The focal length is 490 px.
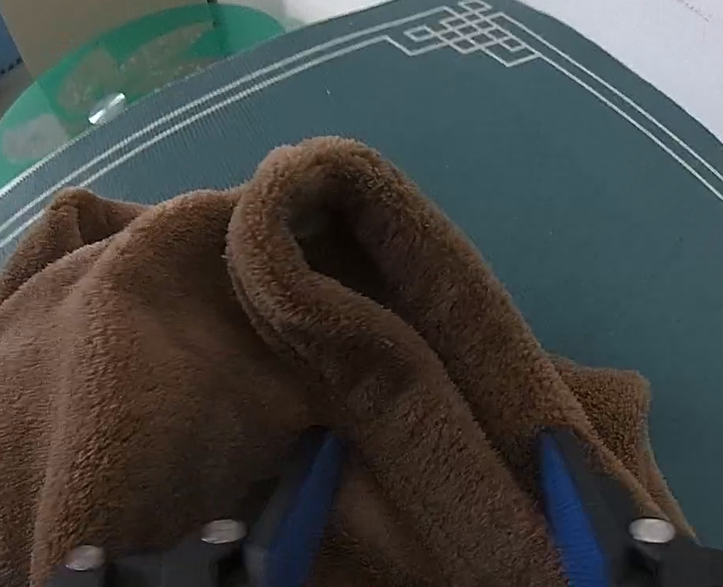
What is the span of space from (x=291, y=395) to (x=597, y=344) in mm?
131

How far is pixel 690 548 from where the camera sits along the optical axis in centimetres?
5.5

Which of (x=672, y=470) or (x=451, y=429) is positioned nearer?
(x=451, y=429)

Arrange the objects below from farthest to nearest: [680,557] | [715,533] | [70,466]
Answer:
[715,533] > [70,466] > [680,557]

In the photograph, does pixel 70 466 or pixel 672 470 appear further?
pixel 672 470

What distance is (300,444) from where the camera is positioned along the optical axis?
95 mm

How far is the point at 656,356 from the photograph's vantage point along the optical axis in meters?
0.171

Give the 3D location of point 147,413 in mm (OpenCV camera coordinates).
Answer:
(-42, 22, 85)

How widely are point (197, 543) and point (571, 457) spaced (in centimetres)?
6.8

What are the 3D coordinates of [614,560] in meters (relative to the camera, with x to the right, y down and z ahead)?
(0.036, 0.040, 0.058)

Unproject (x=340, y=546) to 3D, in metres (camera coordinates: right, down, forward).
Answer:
(-0.006, 0.051, 0.091)

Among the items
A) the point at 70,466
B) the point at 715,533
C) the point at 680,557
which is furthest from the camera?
the point at 715,533

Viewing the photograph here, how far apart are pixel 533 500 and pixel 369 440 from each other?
1.41 inches

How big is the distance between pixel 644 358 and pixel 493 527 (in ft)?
0.412

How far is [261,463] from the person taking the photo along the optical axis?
0.097 meters

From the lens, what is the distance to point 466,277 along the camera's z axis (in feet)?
0.321

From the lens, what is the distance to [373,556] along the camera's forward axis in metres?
0.090

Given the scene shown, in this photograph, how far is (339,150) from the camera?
0.306 ft

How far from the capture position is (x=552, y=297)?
0.619ft

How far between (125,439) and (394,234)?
6.7 cm

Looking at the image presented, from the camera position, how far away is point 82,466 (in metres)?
0.078

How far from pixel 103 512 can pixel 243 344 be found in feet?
0.156
